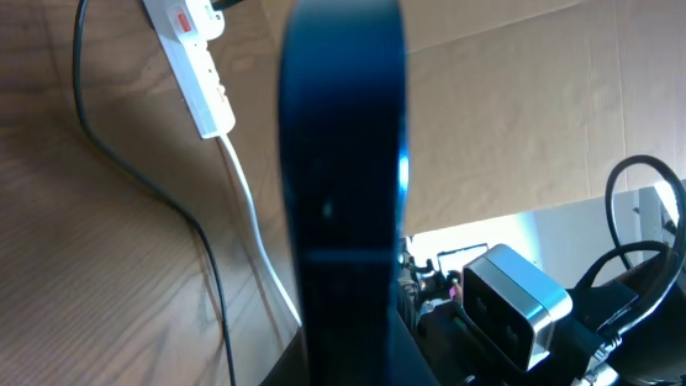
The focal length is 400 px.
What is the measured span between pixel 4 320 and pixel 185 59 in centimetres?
29.1

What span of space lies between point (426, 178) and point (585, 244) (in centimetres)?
321.5

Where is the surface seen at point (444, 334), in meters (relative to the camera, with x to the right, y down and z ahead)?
(0.055, 0.076, 0.216)

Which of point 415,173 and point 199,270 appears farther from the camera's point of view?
point 415,173

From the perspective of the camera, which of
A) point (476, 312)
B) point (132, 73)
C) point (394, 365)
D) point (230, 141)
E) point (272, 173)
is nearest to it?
point (394, 365)

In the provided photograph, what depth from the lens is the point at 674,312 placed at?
209 millimetres

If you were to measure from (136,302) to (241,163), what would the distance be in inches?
10.62

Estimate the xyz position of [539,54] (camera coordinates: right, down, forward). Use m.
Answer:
(0.398, -0.280, 0.783)

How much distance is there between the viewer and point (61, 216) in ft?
0.884

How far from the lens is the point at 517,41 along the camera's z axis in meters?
0.780

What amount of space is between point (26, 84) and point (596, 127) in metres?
0.927

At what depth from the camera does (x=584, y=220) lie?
3.357 meters

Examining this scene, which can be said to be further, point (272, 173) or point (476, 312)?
point (272, 173)

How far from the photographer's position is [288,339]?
57.9 cm

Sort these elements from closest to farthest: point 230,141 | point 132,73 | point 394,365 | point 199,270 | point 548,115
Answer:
point 394,365 → point 132,73 → point 199,270 → point 230,141 → point 548,115

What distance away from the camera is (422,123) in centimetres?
86.5

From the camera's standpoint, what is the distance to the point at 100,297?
0.937 ft

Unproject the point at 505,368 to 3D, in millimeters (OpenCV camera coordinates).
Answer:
(85, 91, 207)

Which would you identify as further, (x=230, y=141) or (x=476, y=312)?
(x=230, y=141)

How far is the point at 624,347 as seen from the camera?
22.2 cm

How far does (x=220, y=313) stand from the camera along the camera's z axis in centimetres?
42.6

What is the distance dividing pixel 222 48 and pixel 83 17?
0.877 feet

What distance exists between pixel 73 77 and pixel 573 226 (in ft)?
12.485
